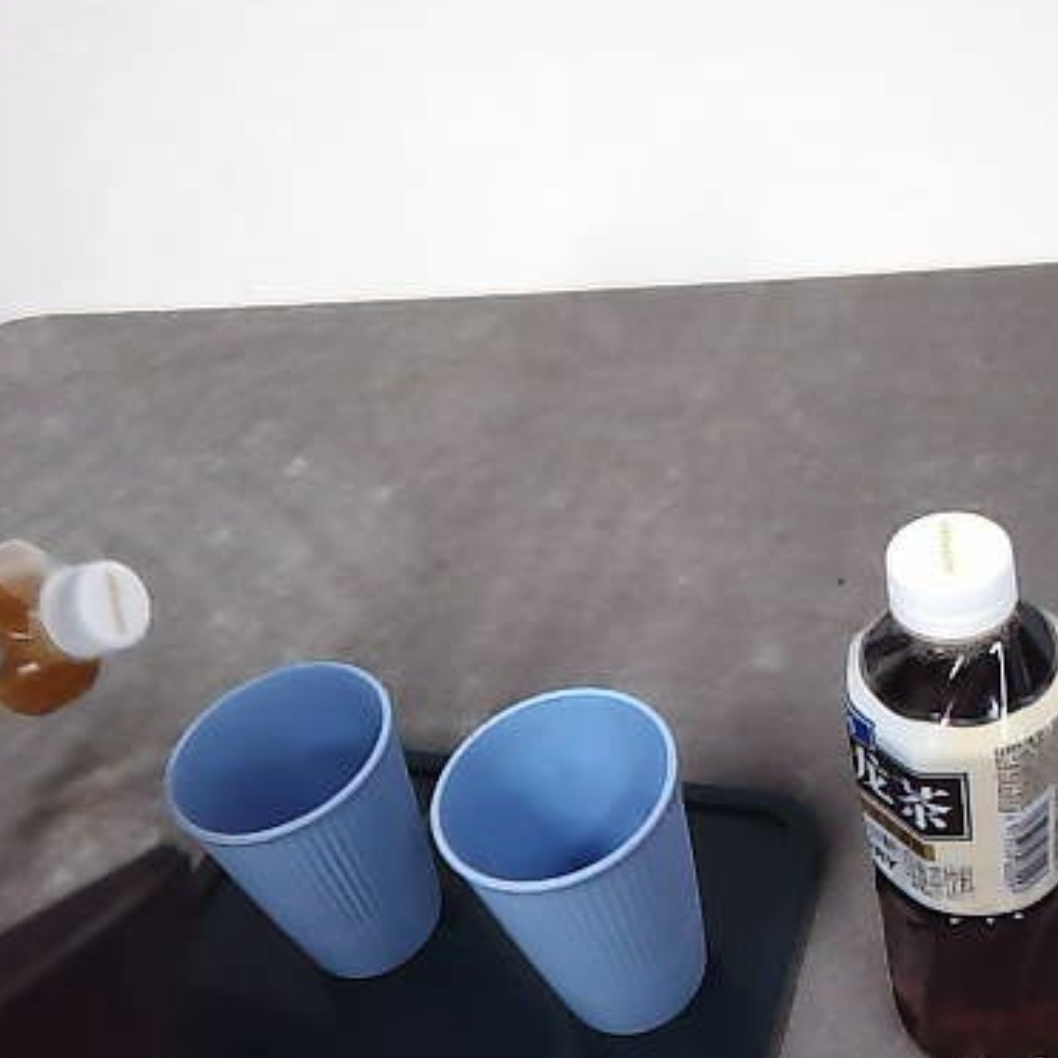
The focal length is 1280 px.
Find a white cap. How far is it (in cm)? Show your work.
Pixel: (948, 560)
Edges: (952, 511), (952, 640)
Span in the image = 640 - 511 = 129 px
Physical span ≈ 3.3 cm
Depth = focal length × physical span / span in the image = 1280 × 3.3 / 129 = 32.7 cm
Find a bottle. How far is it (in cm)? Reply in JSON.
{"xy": [962, 682], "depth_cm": 31.6}
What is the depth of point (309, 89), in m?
0.840
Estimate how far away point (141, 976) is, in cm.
11.0
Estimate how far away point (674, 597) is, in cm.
63.2
